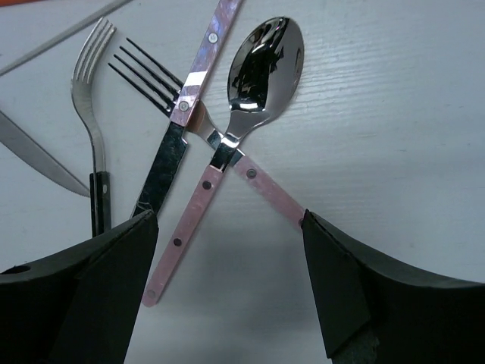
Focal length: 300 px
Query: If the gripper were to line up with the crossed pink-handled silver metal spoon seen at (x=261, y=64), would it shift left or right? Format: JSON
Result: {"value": "right"}
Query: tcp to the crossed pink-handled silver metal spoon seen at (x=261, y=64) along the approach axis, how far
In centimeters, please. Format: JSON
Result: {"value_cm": 7.9}
